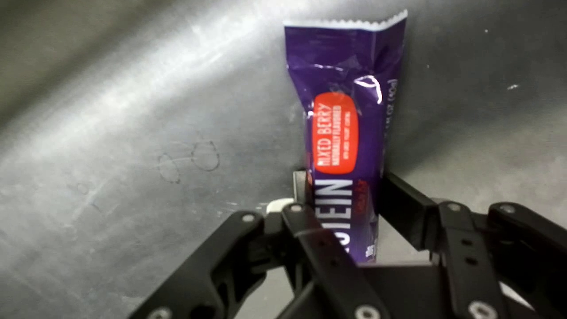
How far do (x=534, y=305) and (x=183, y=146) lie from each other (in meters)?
0.152

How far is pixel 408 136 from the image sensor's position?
5.99 inches

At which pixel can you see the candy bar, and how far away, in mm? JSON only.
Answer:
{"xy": [345, 132], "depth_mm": 138}

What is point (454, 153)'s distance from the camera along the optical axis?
15.3cm

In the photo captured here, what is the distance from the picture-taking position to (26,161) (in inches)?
6.80

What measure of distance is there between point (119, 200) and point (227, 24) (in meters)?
0.112

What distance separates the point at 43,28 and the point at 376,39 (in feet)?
0.467

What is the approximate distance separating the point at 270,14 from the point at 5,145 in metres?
0.153

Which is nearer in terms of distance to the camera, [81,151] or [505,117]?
[505,117]

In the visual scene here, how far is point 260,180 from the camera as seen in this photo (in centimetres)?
16.7

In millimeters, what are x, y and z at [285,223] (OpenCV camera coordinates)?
(0, 23, 120)

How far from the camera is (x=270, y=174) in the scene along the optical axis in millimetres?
165

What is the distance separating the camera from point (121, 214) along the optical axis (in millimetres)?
182

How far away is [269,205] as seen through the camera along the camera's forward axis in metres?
0.171

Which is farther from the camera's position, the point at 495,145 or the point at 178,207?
the point at 178,207

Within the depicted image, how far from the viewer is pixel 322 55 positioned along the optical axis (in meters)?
0.128

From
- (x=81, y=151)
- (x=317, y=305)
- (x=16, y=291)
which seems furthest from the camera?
(x=16, y=291)

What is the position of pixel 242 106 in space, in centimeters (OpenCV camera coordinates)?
(-2.0, -2.5, 15.2)
